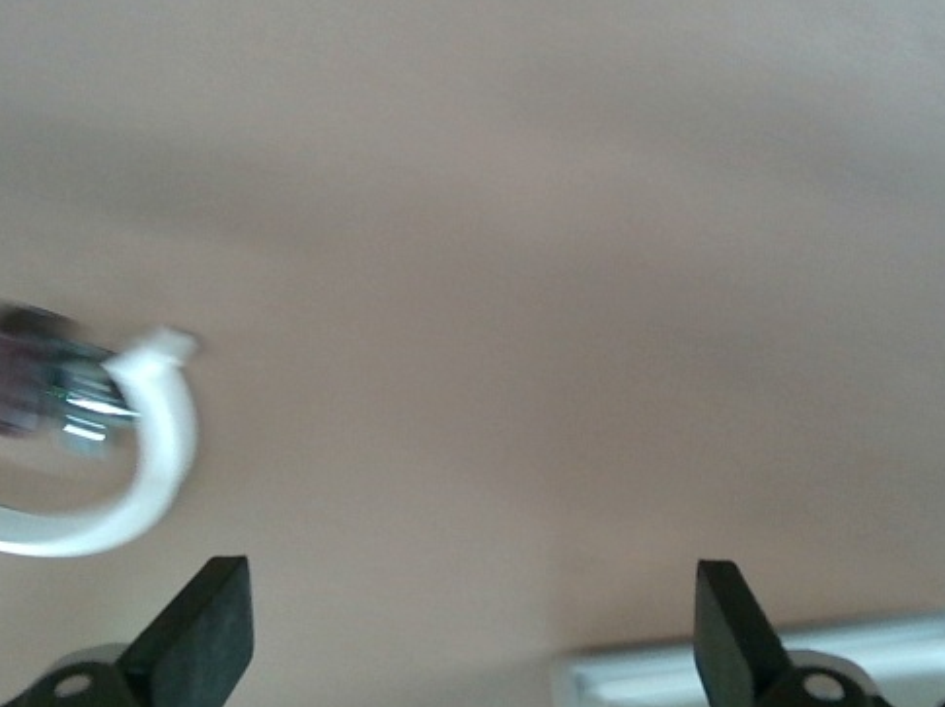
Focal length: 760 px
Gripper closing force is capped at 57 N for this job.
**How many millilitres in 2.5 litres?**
2500 mL

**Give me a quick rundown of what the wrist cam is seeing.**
Mostly a plain beige-grey surface, with two black gripper fingers at the bottom edge. A curved white piece sits at the left next to something dark and shiny that's cut off by the frame. There's also a pale, straight-edged object in the bottom right corner, partly behind a finger.

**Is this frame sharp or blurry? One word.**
Blurry

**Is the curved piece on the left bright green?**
No, it's white.

**Where does the point at [26, 372] lie vertically with respect to the gripper's line of approach, according to the wrist camera (mm)?**
up: 17 millimeters

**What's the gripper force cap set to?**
The gripper closing force is capped at 57 N.

**what sideways move puts the gripper in line with the point at [26, 372] (mm)?**
left: 229 millimeters

